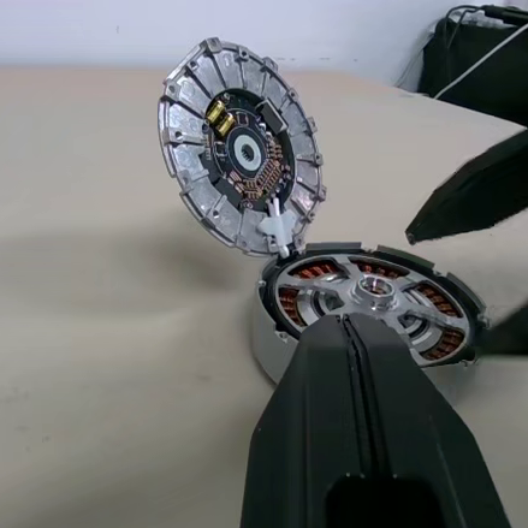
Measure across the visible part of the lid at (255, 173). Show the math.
Physical size ≈ 8.9 cm
Edges: (186, 56), (300, 248)
Size in the image = √((300 − 186)² + (248 − 56)²) = 223 px
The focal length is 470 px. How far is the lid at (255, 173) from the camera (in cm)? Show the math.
Distance from the camera = focal length × physical size ÷ size in the image = 470 × 8.9 ÷ 223 = 18.8 cm
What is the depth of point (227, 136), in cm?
19.7
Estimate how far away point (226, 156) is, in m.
0.195
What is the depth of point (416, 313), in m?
0.186
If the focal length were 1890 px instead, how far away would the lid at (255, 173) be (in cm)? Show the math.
Distance from the camera = focal length × physical size ÷ size in the image = 1890 × 8.9 ÷ 223 = 75.4 cm
